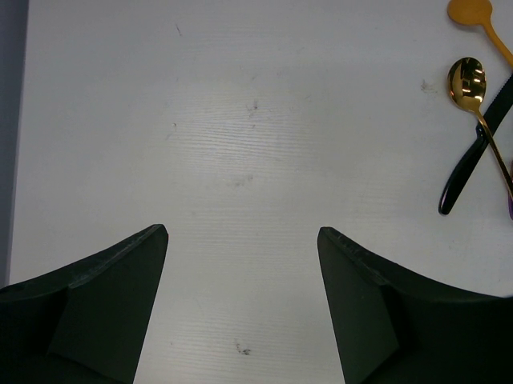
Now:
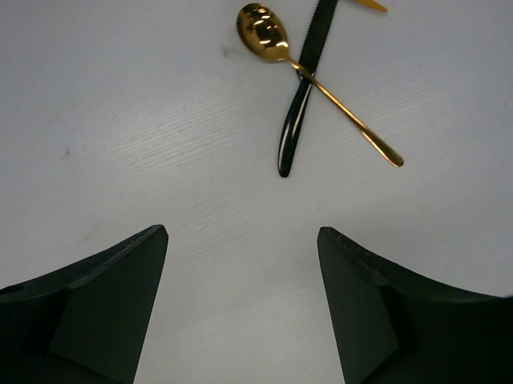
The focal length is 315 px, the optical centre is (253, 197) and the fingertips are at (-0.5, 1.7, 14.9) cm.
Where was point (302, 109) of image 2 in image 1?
[474, 161]
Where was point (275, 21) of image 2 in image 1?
[483, 77]
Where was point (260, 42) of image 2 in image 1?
[462, 89]
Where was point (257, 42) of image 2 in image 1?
[460, 89]
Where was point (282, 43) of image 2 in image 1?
[479, 97]
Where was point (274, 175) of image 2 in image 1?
[434, 208]
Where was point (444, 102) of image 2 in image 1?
out of view
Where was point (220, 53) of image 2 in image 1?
[419, 85]
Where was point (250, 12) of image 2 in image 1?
[464, 63]
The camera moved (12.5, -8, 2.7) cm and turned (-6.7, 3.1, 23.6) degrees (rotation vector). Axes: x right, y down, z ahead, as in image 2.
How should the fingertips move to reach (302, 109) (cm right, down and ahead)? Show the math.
In image 1: (474, 161)
Lens distortion: small
Without the rotation = (474, 161) rotated by (6.7, -3.1, -23.6) degrees = (417, 43)
Parallax in x = 417 - 302 = 115 px
Pixels from centre = 417 - 253 = 164 px
Depth = (focal length × move right - pixels from centre × move ahead) / parallax = (315 × 12.5 - 164 × 2.7) / 115 = (3937.5 - 442.8) / 115 = 3494.7 / 115 = 30.4 cm
Right of the camera = (x - centre x) × depth / focal length = (302 - 253) × 30.4 / 315 = 4.7 cm
Down from the camera = (y - centre y) × depth / focal length = (109 - 197) × 30.4 / 315 = -8.5 cm
From the fingertips = (right, down, depth) - fingertips = (4.7, -8.5, 30.4) - (-0.5, 1.7, 14.9) = (5.2, -10.2, 15.5) cm
Would the fingertips close on that exact spot? no
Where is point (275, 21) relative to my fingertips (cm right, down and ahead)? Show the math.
In image 1: (483, 77)
Lens distortion: small
Without the rotation = (483, 77) rotated by (6.7, -3.1, -23.6) degrees = (397, -45)
Parallax in x = 397 - 275 = 122 px
Pixels from centre = 397 - 253 = 144 px
Depth = (focal length × move right - pixels from centre × move ahead) / parallax = (315 × 12.5 - 144 × 2.7) / 122 = (3937.5 - 388.8) / 122 = 3548.7 / 122 = 29.1 cm
Right of the camera ≈ 2.1 cm
Down from the camera ≈ -16.5 cm
From the fingertips = (right, down, depth) - fingertips = (2.1, -16.5, 29.1) - (-0.5, 1.7, 14.9) = (2.6, -18.2, 14.2) cm
Would the fingertips close on that exact spot? no
